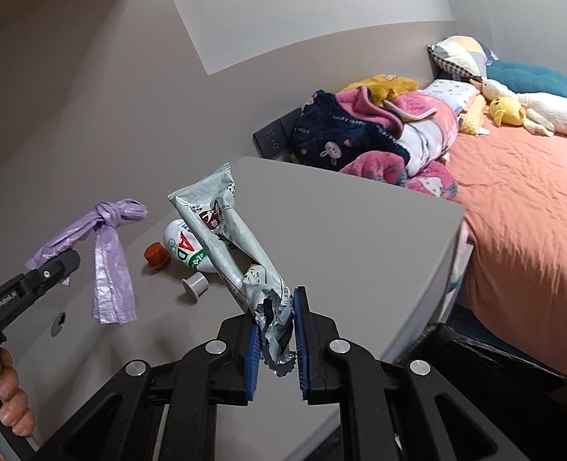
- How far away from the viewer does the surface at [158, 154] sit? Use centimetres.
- 48.3 cm
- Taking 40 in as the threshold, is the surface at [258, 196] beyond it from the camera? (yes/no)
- No
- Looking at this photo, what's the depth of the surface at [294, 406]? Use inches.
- 7.4 in
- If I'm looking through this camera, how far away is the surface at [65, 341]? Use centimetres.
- 33.6 cm
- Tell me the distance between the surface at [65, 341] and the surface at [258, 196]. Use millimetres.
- 474 mm
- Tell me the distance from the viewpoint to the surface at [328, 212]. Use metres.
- 0.360 m
